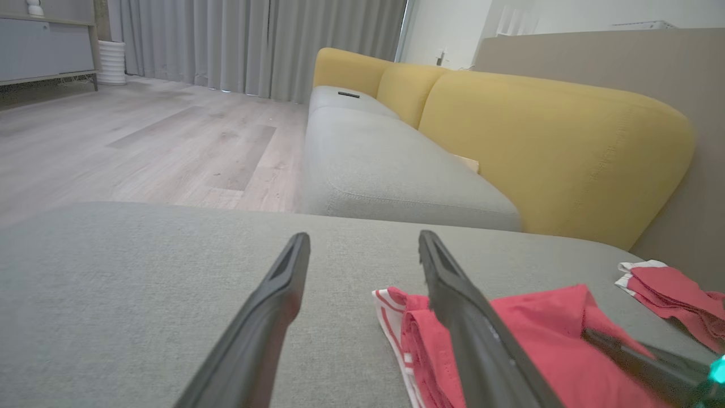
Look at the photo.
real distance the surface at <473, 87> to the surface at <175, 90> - 295 cm
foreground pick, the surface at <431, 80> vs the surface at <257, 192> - the surface at <257, 192>
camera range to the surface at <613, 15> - 111 cm
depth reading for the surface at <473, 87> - 115 cm
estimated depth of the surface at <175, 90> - 276 cm
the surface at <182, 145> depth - 152 cm
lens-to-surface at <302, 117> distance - 275 cm
